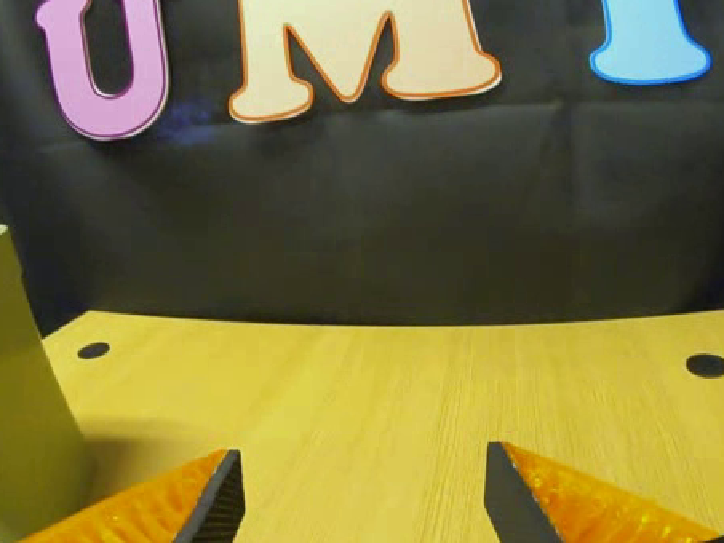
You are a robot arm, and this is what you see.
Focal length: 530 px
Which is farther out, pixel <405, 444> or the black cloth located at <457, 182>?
the black cloth located at <457, 182>
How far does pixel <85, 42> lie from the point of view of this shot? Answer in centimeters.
66.8 cm or so.
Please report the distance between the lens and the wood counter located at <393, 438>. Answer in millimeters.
The camera is 499 mm from the wood counter located at <393, 438>.
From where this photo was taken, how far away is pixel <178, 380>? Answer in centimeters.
Depth: 62.1 cm.
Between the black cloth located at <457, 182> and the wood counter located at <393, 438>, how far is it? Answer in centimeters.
It's about 37.5 cm.
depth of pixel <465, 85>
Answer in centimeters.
About 61.0 cm from the camera.
